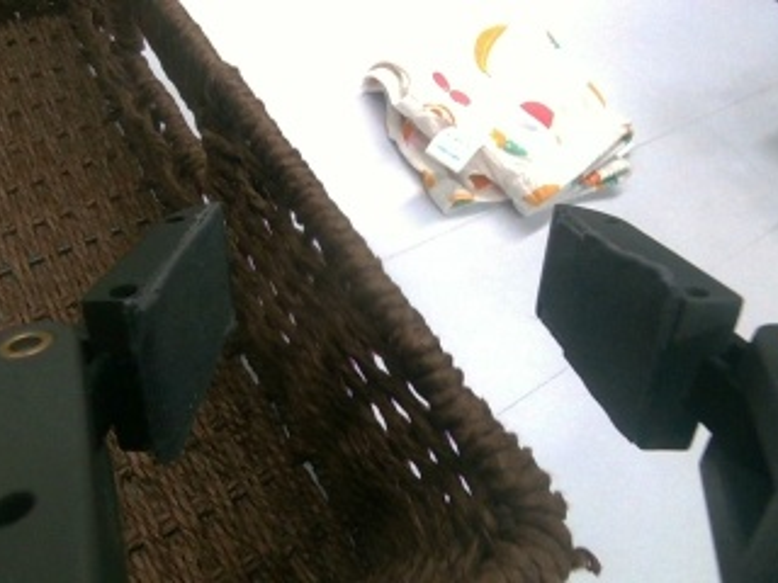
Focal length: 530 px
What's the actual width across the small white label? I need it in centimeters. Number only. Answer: 2.0
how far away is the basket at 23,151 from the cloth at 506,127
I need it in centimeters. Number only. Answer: 25.6
